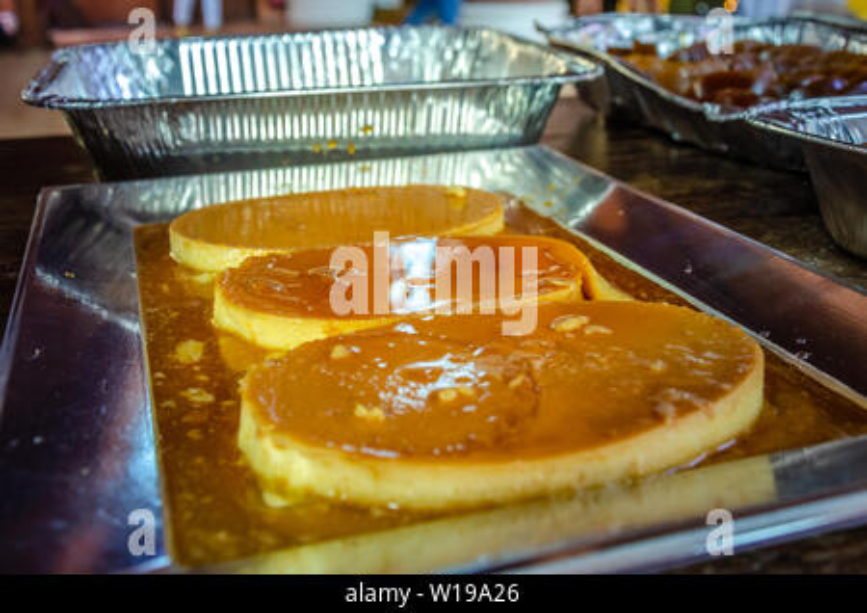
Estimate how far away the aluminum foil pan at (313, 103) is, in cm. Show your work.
Edge pixels: (25, 103), (594, 63)
True size ≈ 34.8 cm
Apparent size = √((594 - 25)² + (103 - 63)²) = 570 px
Focal length ≈ 960 px
Distance from the camera = focal length · true size / apparent size = 960 · 34.8 / 570 = 58.6 cm
